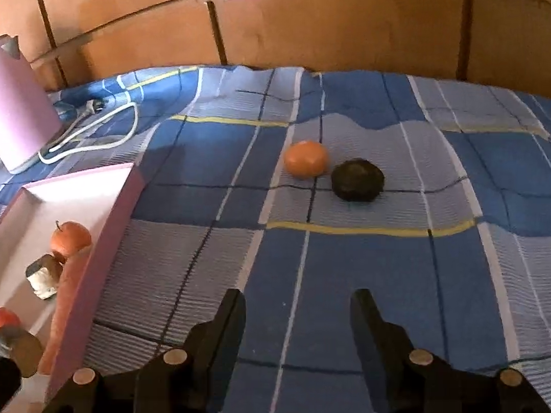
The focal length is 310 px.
Query: Give your best guess for how wide the dark round fruit at x=356, y=178 is.
Result: 0.042 meters.
Query: Which of the pink-rimmed tray and the dark round fruit at x=356, y=178 is at the greater distance from the camera?
Result: The pink-rimmed tray.
Query: At what distance from the camera does the carrot appear?
Result: 0.185 meters.
